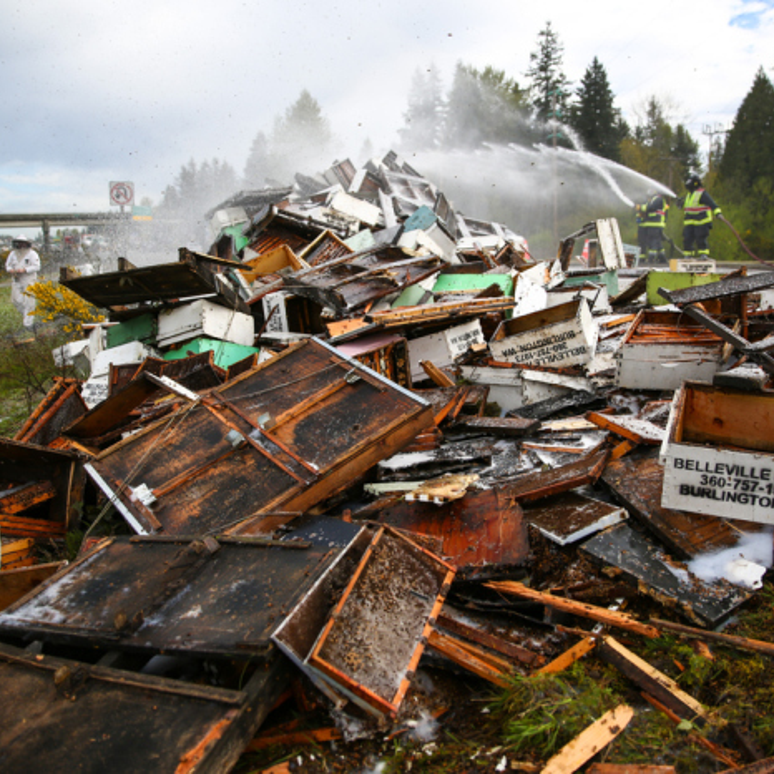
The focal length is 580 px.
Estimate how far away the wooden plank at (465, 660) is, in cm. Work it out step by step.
Edges: (428, 639), (505, 680)
Real size ~ 36.0 cm
Apparent size = sqrt((505 - 428)**2 + (680 - 639)**2) = 87 px
Distance from the camera = focal length * real size / apparent size = 580 * 36.0 / 87 = 240.0 cm
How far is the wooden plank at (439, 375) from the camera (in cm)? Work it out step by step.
Edges: (421, 361), (449, 387)
Real size ~ 36.3 cm
Apparent size = sqrt((449 - 421)**2 + (387 - 361)**2) = 38 px
Distance from the camera = focal length * real size / apparent size = 580 * 36.3 / 38 = 554.1 cm
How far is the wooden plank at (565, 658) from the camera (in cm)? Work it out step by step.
Edges: (539, 675), (594, 637)
Real size ~ 27.8 cm
Apparent size = sqrt((594 - 539)**2 + (675 - 637)**2) = 67 px
Distance from the camera = focal length * real size / apparent size = 580 * 27.8 / 67 = 240.7 cm
